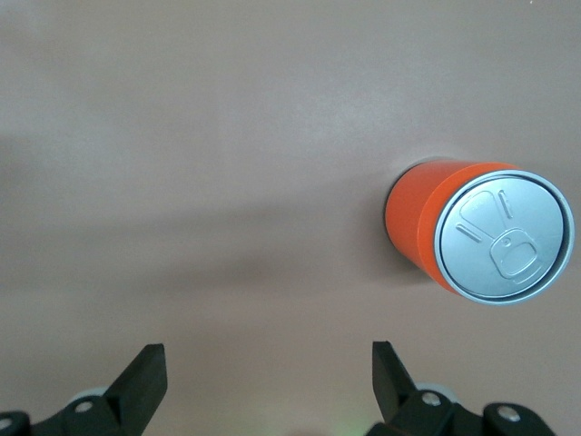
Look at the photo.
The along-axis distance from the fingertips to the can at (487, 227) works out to 9.8 in.
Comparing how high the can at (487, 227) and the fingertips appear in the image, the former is higher.
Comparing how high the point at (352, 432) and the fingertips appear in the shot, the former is lower.
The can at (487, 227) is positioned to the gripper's right.
